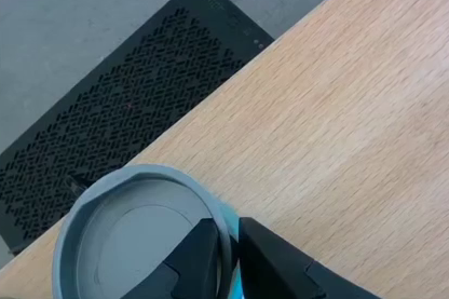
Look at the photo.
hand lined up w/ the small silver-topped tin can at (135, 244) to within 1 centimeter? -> nope
